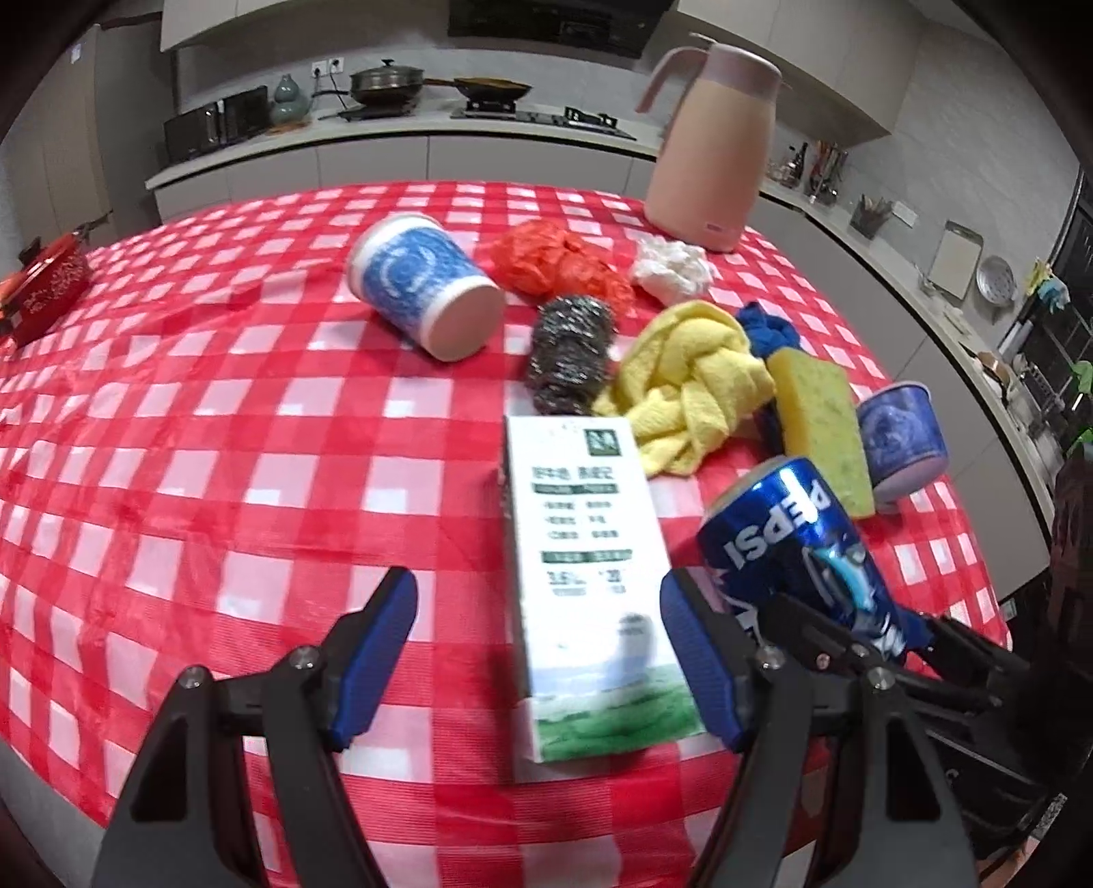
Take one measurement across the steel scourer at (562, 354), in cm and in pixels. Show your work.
True span ≈ 4.3 cm
Edges: (529, 351), (612, 360)
Span in pixels = √((612 - 529)² + (360 - 351)²) = 83 px
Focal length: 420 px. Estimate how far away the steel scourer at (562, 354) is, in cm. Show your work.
Distance = focal length × true span / span in pixels = 420 × 4.3 / 83 = 21.8 cm
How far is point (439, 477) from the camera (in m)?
0.19
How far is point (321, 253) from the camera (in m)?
0.31
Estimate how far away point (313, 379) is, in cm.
21.6
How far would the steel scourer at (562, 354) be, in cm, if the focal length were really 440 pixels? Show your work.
Distance = focal length × true span / span in pixels = 440 × 4.3 / 83 = 22.8 cm
